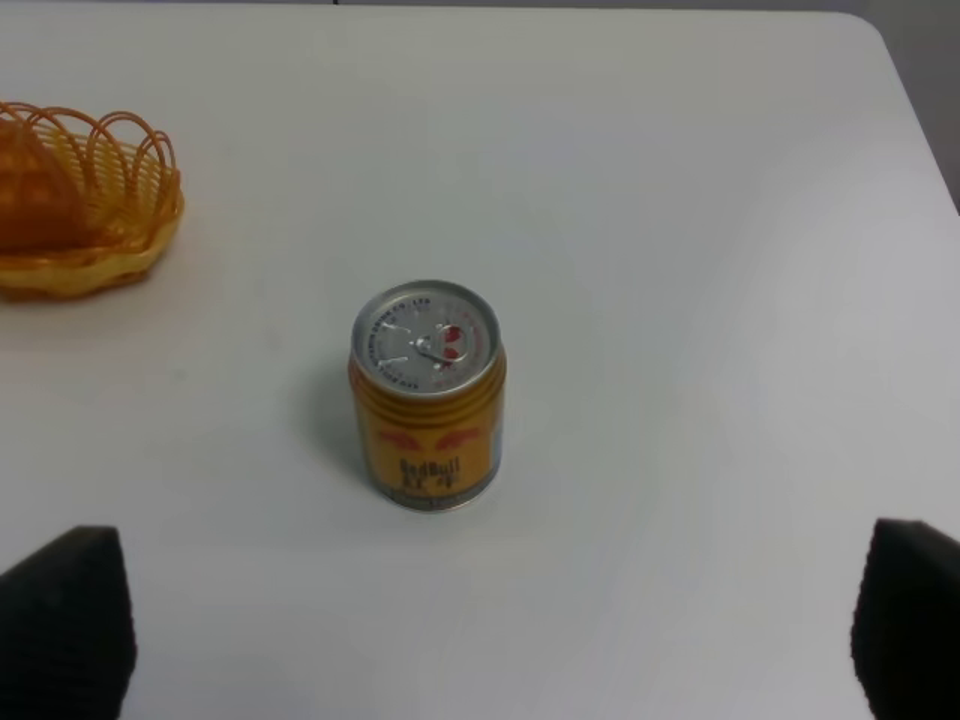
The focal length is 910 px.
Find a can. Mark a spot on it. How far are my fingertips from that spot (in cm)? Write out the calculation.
Where the fingertips would meet: at (502, 588), depth: about 12.0 cm
Can: at (428, 360), depth: about 35.7 cm
Forward = object depth - fingertip depth = 35.7 - 12.0 = 23.7 cm
Right of the fingertips: about -2.4 cm
Down from the fingertips: about -3.0 cm
Straight-line distance = sqrt(forward^2 + right^2 + down^2) = sqrt(23.7^2 + (-2.4)^2 + (-3.0)^2) = 24.0 cm
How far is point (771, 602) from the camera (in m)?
0.385
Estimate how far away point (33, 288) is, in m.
0.482
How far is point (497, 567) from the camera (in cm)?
39.2
